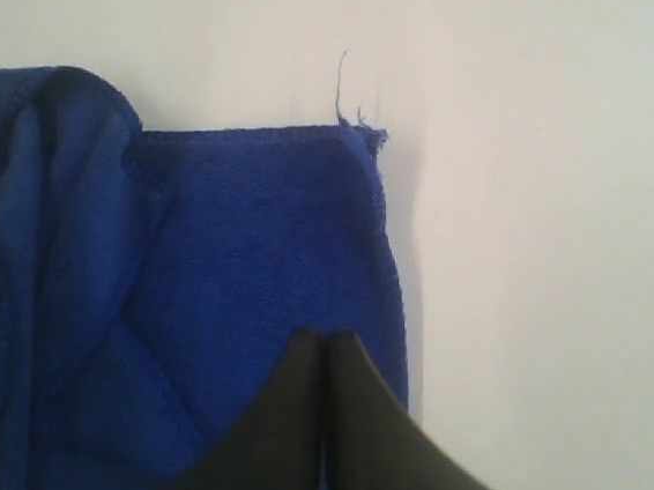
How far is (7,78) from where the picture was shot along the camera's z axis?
0.780 ft

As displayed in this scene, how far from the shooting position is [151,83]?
0.251 m

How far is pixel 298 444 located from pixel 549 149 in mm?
182

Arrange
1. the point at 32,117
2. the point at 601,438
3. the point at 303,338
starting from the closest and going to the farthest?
the point at 303,338, the point at 601,438, the point at 32,117

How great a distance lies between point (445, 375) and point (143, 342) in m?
0.112

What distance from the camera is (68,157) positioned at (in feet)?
0.765

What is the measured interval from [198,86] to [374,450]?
0.208m

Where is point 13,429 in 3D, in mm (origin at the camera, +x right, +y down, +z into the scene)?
(-107, 63, 198)

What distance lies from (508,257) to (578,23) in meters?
0.106

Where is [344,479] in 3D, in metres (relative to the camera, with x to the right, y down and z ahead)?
(0.002, 0.028, 0.070)

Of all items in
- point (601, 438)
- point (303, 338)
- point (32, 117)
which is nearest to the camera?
point (303, 338)

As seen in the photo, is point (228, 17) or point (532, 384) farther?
point (228, 17)

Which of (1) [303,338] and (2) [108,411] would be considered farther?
(2) [108,411]

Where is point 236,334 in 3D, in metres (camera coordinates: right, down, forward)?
(-0.034, 0.033, 0.214)

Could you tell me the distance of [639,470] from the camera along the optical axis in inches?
7.46

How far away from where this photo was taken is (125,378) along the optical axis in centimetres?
20.8

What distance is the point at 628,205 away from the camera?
0.697ft

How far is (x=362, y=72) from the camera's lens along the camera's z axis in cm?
24.1

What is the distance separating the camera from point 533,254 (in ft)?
0.694

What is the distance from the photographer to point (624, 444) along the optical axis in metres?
0.192

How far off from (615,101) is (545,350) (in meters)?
0.102

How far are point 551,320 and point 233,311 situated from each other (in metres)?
0.115
